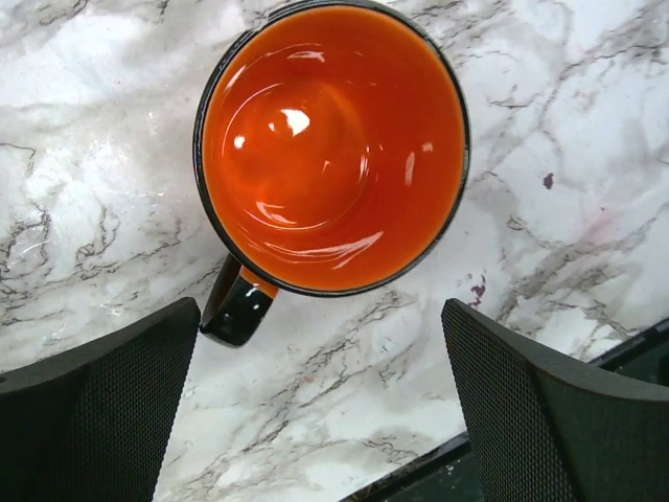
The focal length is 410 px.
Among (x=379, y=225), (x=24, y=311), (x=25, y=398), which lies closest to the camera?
(x=25, y=398)

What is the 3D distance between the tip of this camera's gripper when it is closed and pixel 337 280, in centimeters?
1.8

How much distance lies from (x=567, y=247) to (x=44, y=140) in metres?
0.292

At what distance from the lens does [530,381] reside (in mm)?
83

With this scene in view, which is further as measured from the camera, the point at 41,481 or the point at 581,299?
the point at 581,299

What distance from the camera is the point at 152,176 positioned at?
18.8cm

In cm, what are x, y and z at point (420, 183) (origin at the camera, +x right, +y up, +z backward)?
(3.1, 2.7, -15.1)

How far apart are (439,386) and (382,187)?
15.0 cm

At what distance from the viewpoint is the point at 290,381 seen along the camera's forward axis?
0.230 meters

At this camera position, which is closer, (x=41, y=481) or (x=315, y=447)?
(x=41, y=481)

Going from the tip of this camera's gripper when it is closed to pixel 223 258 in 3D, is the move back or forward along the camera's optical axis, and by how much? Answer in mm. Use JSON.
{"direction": "forward", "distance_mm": 56}

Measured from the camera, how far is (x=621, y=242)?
0.906ft

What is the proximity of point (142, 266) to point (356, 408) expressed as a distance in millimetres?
146

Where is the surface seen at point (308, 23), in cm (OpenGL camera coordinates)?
(-0.8, 6.8, -11.9)

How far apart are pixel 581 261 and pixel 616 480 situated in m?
0.242

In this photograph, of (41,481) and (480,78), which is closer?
(41,481)

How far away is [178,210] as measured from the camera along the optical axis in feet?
0.636

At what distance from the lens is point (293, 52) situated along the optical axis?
0.451ft

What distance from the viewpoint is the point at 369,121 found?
0.167m

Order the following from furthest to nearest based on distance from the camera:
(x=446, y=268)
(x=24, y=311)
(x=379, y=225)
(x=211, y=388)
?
1. (x=446, y=268)
2. (x=211, y=388)
3. (x=24, y=311)
4. (x=379, y=225)

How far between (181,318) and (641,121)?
0.295 meters

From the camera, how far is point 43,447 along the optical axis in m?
0.073

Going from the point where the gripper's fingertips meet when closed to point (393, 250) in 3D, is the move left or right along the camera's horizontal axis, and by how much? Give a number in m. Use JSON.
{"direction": "right", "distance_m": 0.026}

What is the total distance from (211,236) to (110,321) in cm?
6.3

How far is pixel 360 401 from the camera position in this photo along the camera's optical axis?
0.246 m

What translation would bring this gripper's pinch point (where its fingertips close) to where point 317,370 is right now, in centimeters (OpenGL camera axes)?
(-0.5, -4.7, -8.4)

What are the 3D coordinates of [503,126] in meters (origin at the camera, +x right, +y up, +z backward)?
(0.095, 0.074, -0.232)
